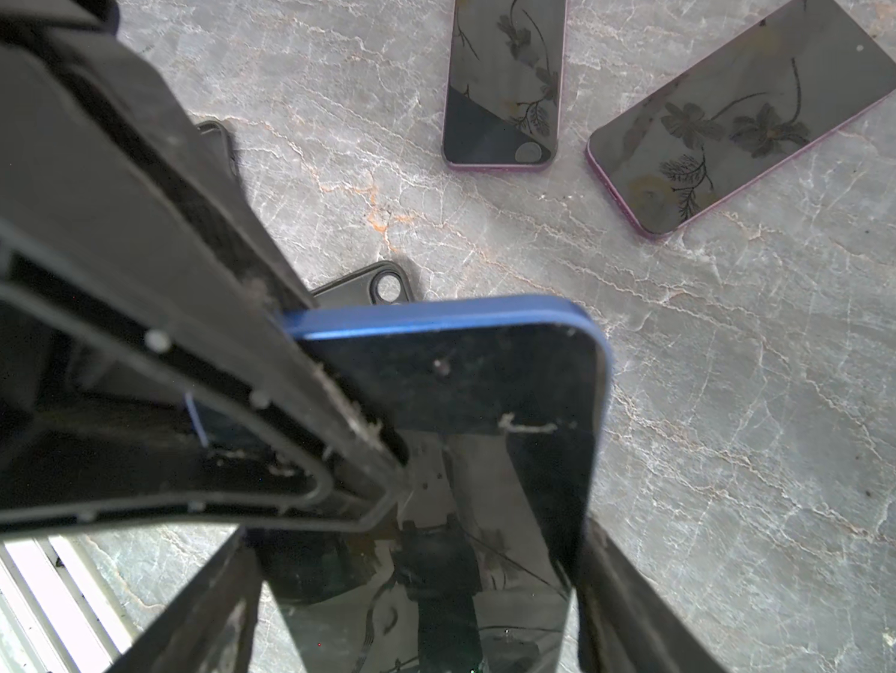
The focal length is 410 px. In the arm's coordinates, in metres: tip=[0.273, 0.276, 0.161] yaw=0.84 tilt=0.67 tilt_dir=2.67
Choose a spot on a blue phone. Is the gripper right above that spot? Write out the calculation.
Blue phone: at (432, 601)
Going straight down, the gripper lands at: (409, 547)
Offset right in the image ≈ 0.004 m
Offset up in the image ≈ -0.011 m
Image right, in the arm's axes = (cos(yaw), sin(yaw)) = (cos(0.84), sin(0.84)) = (0.667, 0.745)
Image up, in the arm's axes = (-sin(yaw), cos(yaw)) = (-0.745, 0.667)
Move = offset right × image right + offset up × image up = 0.004 × (0.667, 0.745) + (-0.011) × (-0.745, 0.667) = (0.011, -0.004) m
Target = tip + move = (0.273, 0.276) + (0.011, -0.004) = (0.284, 0.272) m
Distance to move = √(0.011² + (-0.004)²) = 0.012 m
Lined up (within 0.02 m)? 0.012 < 0.02, so yes
